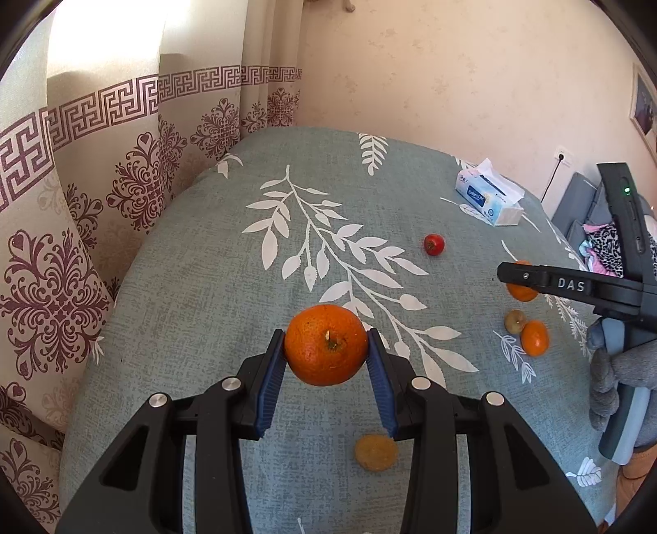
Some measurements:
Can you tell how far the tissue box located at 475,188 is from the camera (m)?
Approximately 0.39 m.
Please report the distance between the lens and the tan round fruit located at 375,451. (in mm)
Approximately 124 mm.
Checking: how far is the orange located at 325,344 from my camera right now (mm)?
Approximately 101 mm.
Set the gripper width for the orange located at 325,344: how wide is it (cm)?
Approximately 4 cm.
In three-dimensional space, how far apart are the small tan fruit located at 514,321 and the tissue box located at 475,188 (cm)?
Approximately 28 cm.
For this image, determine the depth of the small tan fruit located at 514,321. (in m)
Approximately 0.21 m.
